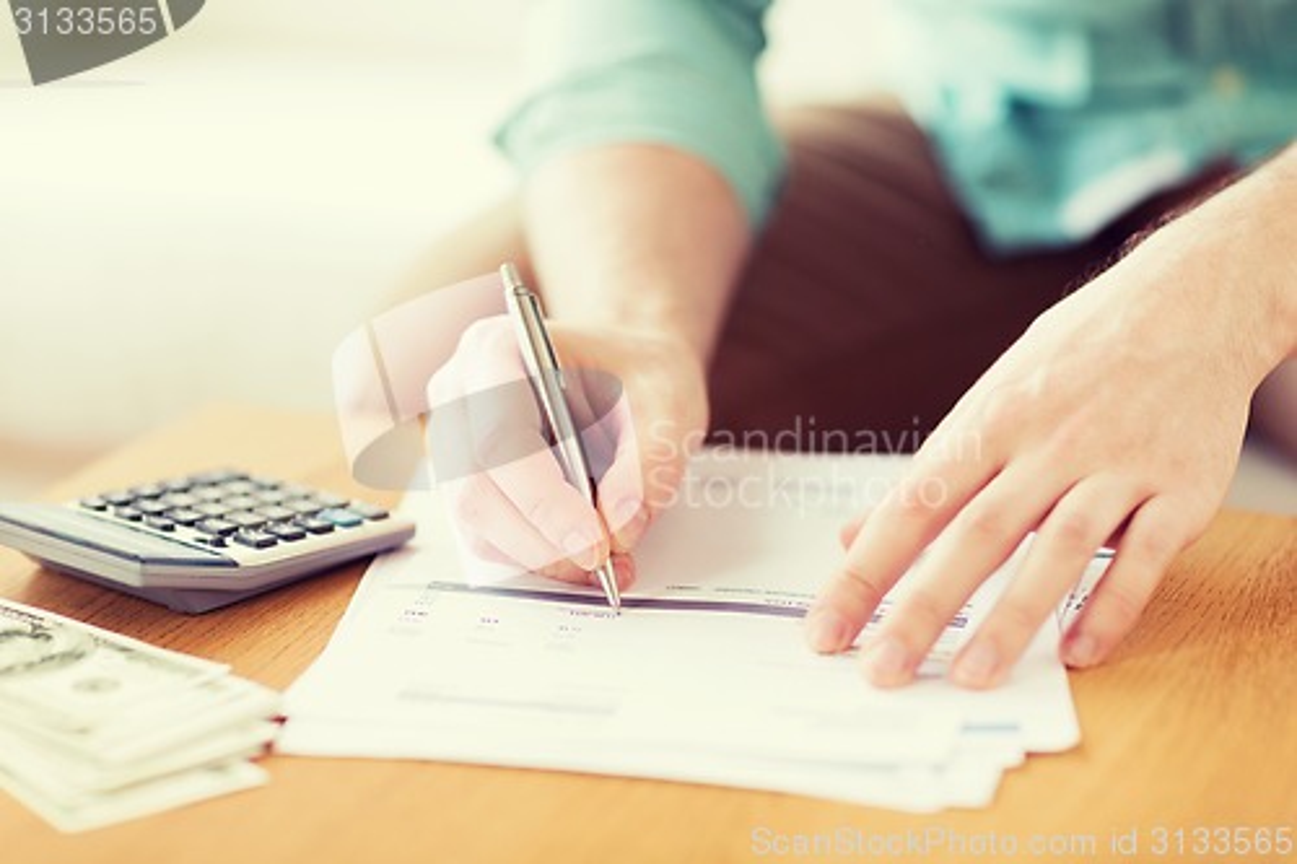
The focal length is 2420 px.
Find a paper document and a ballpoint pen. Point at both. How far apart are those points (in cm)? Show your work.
Paper document: pixel (675, 662), depth ≈ 82.2 cm
Ballpoint pen: pixel (553, 400), depth ≈ 86.3 cm
Offset in the image plane ≈ 9.9 cm
Depth offset = 86.3 - 82.2 = 4.1 cm
Distance = √(offset in the image plane² + depth offset²) = √(9.9² + 4.1²) = 10.7 cm
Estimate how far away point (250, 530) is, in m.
0.896
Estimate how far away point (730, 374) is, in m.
1.258
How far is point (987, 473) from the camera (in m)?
0.859
